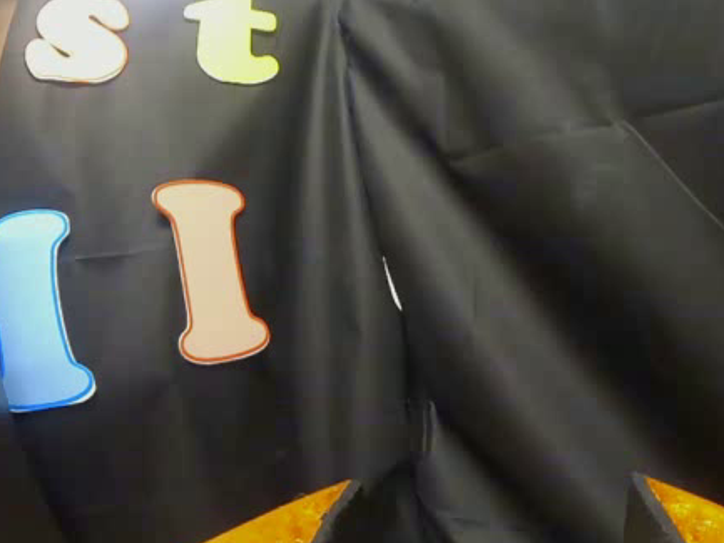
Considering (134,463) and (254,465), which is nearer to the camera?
(134,463)

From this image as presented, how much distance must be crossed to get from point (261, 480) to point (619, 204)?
67.7 cm

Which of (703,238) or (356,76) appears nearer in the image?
(703,238)

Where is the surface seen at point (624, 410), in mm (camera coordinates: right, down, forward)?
(317, 201, 581)

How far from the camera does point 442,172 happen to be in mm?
813

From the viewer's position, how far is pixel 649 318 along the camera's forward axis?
53.6 cm

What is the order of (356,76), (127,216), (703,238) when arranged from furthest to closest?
(356,76), (127,216), (703,238)

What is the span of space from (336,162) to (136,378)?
0.540 metres

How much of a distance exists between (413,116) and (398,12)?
0.844 ft

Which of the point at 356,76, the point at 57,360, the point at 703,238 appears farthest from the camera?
the point at 356,76

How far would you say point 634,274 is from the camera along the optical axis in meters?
0.545

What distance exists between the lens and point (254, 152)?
877mm

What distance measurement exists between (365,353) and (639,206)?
0.517 metres

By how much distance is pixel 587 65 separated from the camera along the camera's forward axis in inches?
22.55

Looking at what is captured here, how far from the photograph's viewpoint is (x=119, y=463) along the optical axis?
0.632 meters

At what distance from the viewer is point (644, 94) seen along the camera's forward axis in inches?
20.08

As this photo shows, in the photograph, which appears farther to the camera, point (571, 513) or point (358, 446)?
point (358, 446)

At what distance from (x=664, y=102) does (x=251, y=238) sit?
63.1cm

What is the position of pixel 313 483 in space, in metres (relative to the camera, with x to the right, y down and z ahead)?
(-0.095, 0.388, 0.808)

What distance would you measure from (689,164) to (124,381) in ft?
2.486

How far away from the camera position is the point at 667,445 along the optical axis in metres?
0.532

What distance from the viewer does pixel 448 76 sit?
78.2cm

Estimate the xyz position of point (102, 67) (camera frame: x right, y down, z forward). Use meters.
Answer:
(-0.436, -0.354, 0.727)
